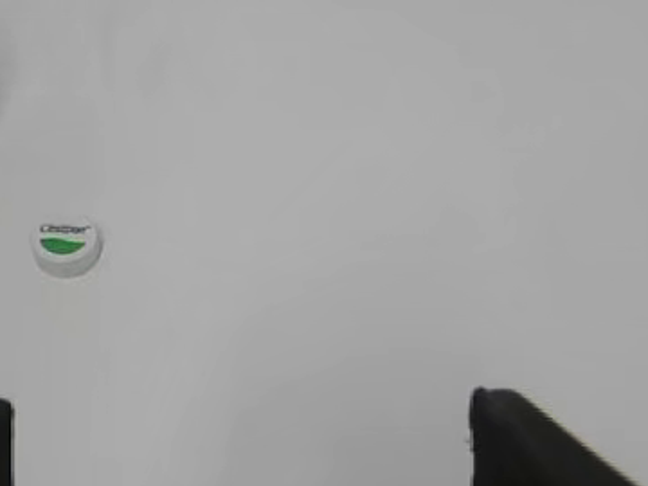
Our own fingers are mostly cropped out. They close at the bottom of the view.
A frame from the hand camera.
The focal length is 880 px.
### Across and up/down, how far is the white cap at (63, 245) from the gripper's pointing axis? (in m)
left: 0.080 m; down: 0.082 m

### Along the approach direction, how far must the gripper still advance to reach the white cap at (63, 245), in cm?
28.3 cm

